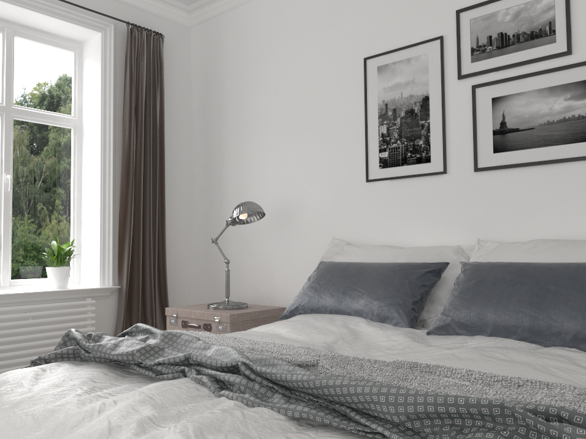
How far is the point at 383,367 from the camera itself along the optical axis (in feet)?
5.29

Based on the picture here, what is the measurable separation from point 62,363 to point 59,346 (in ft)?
0.67

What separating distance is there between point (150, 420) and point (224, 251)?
305 cm

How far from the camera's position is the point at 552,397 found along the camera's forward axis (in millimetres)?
1338

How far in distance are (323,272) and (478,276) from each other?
35.0 inches

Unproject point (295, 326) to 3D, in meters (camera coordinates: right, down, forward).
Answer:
(0.01, 0.52, 2.65)

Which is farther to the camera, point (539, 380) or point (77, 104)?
point (77, 104)

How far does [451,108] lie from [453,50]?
336mm

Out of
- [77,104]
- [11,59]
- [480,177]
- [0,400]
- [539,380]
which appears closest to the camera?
[539,380]

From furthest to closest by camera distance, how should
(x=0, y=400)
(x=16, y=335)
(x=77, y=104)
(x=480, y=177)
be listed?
(x=77, y=104) > (x=16, y=335) > (x=480, y=177) > (x=0, y=400)

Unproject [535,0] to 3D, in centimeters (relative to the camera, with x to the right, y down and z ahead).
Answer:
(126, -114, 285)

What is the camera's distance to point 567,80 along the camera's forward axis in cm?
274

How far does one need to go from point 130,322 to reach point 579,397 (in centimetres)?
339

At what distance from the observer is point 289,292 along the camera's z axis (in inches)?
154

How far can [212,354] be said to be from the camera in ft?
6.18

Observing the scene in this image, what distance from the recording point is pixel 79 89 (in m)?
4.30

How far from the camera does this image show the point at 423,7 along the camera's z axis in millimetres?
3288

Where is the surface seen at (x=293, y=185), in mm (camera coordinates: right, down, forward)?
(4, -245, 3918)

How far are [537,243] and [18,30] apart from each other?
3763 millimetres

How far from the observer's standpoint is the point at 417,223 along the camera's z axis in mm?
3260

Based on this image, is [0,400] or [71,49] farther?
[71,49]

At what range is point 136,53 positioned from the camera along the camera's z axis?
4218 millimetres

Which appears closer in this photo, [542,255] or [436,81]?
[542,255]
